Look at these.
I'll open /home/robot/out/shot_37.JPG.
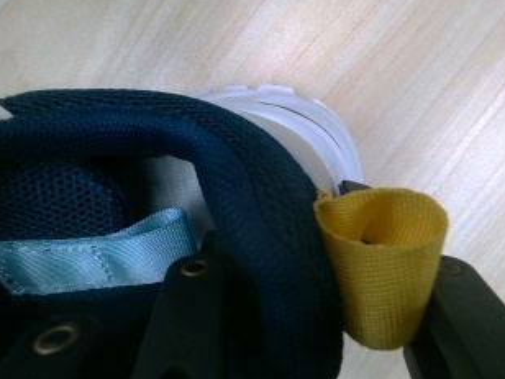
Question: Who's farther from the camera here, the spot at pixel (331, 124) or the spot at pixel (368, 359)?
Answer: The spot at pixel (368, 359).

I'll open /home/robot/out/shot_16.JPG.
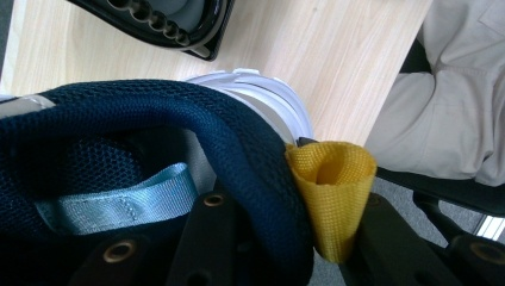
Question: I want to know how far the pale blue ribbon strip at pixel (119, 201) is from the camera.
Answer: ~9.3 cm.

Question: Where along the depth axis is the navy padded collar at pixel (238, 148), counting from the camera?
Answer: ~7.5 cm.

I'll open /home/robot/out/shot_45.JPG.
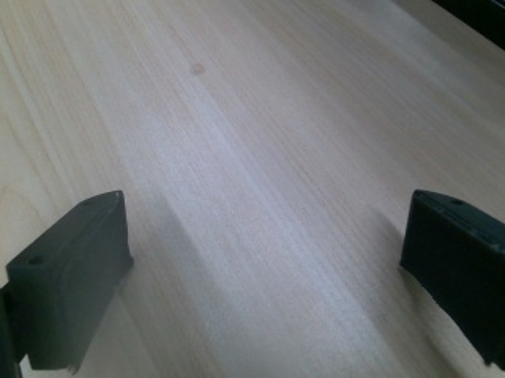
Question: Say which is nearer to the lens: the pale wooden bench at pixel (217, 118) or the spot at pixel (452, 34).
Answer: The pale wooden bench at pixel (217, 118).

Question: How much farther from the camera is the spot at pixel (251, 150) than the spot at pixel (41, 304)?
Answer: ~6.5 cm.

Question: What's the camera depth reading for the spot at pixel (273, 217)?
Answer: ~10.8 cm.

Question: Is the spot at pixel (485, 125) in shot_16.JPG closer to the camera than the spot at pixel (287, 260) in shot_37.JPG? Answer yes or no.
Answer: No.

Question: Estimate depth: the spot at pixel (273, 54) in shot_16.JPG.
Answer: ~39.3 cm.

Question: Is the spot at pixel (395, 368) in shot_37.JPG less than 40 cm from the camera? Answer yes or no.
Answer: Yes.

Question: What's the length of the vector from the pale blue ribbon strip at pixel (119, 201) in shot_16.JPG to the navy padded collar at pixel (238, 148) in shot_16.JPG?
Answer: ~5.2 cm.

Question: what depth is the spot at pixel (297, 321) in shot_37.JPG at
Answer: ~6.9 cm.

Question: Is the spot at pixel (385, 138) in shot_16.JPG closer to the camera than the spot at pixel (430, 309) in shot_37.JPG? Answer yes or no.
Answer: No.

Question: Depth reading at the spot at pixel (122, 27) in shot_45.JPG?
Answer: ~15.1 cm.

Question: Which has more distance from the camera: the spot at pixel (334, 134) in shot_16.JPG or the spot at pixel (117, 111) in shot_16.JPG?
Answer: The spot at pixel (334, 134) in shot_16.JPG.

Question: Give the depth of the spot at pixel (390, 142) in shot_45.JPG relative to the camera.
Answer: ~12.3 cm.

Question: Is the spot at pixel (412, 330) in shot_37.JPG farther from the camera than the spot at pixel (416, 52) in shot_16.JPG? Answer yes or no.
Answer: No.

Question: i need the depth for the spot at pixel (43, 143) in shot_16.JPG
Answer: ~8.4 cm.

